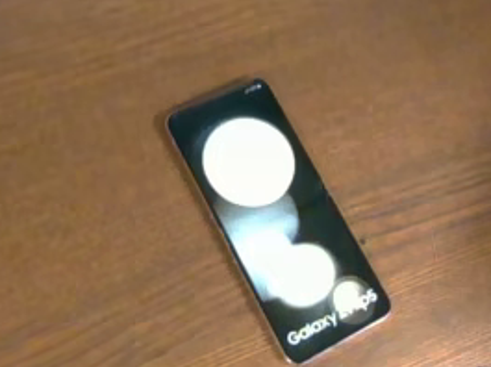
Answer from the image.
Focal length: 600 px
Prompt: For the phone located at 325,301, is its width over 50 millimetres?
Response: yes

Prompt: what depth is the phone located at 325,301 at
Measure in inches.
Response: I'd say 13.6 inches.

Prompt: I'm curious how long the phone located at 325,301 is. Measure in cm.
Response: Roughly 16.3 centimetres.

